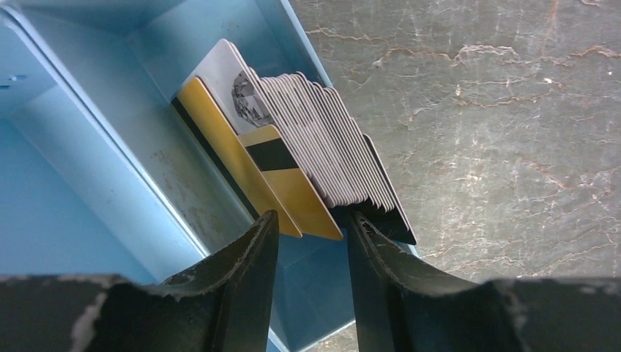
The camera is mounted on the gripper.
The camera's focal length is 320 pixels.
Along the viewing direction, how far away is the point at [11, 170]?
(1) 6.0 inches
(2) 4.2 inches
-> (1)
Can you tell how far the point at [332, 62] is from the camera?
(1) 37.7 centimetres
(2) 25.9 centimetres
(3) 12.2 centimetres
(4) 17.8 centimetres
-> (4)
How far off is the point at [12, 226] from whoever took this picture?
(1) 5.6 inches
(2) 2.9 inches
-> (1)
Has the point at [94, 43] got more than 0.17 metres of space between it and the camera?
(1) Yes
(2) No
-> (2)
